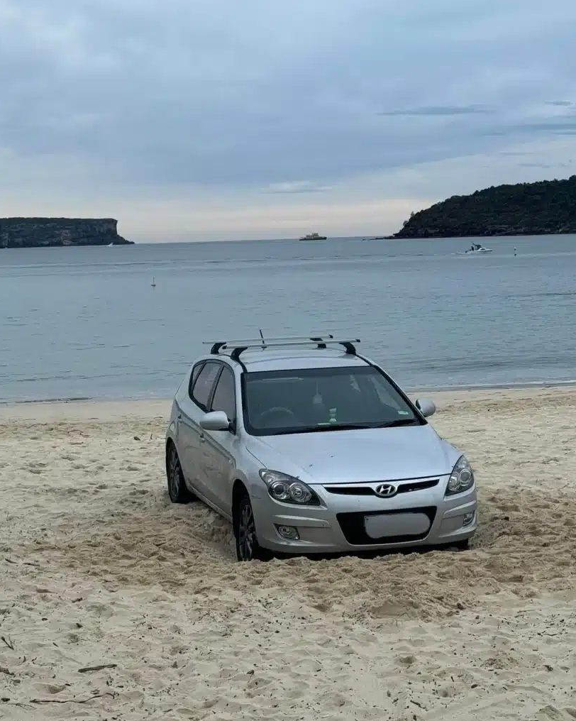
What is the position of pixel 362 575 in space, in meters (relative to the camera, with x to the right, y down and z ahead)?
(0.48, 1.38, 6.61)

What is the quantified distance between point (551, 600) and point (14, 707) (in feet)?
10.5

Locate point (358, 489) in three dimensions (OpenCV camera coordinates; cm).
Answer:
(47, 86, 686)

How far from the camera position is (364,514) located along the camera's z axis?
6.84 metres

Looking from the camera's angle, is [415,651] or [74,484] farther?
[74,484]

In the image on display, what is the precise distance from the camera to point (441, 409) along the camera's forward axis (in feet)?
57.4

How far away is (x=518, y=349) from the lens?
31175mm

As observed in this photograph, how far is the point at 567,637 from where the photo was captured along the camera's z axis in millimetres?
5585

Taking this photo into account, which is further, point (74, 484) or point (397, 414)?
point (74, 484)

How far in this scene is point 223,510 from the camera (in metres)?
8.01

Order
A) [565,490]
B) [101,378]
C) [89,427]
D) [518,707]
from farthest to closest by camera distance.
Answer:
[101,378] → [89,427] → [565,490] → [518,707]

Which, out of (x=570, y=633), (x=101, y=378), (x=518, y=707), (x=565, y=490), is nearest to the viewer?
(x=518, y=707)

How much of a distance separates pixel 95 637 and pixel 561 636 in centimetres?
260

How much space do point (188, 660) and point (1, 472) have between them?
22.0 ft

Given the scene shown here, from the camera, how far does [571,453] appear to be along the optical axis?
11.7m

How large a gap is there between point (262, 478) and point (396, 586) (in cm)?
127

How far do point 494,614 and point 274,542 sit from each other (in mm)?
1690

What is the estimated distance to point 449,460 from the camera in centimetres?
732

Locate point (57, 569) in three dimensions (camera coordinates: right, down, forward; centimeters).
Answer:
(-164, 149, 730)

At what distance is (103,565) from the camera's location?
7401 millimetres

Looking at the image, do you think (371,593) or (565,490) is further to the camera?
(565,490)

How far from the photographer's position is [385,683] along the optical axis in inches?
199

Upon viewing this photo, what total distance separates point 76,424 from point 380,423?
31.7 ft
